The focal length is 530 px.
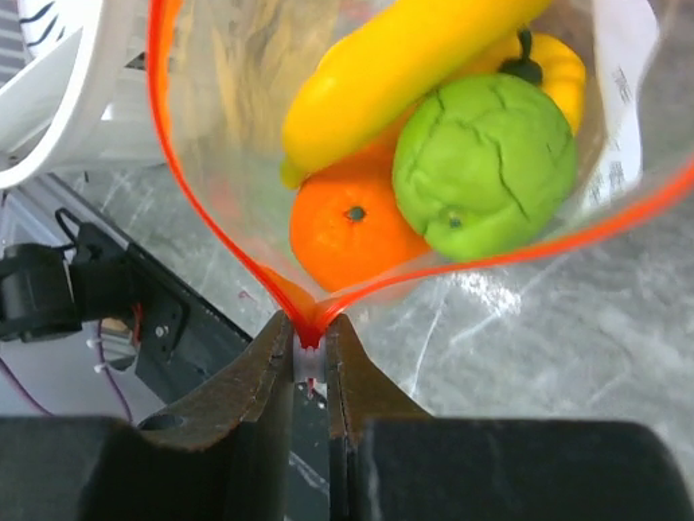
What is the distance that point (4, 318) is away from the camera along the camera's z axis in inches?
17.82

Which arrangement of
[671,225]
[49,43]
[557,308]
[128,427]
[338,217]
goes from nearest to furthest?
1. [128,427]
2. [338,217]
3. [671,225]
4. [557,308]
5. [49,43]

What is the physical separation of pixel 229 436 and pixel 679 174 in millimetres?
314

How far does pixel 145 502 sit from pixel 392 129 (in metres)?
0.205

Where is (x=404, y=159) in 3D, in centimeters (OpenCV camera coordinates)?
(2.3, -4.0, 21.1)

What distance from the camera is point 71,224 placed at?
631 millimetres

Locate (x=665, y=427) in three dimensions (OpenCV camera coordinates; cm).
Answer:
(18.4, 9.6, 30.9)

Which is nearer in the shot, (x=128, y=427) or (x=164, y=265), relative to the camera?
(x=128, y=427)

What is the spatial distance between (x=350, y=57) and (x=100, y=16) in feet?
0.657

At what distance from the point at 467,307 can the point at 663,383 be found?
0.402 feet

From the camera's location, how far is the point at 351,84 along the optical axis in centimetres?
19.9

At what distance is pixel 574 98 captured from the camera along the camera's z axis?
240mm

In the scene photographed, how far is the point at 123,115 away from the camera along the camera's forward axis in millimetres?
387

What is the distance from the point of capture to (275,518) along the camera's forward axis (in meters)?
0.080

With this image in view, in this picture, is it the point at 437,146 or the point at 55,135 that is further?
the point at 55,135

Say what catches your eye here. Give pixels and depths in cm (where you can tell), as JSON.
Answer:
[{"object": "banana", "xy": [428, 38], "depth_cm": 19.8}, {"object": "reddish-orange zipper", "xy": [206, 216]}]

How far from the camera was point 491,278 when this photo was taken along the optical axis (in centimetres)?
35.8

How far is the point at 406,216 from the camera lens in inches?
8.72
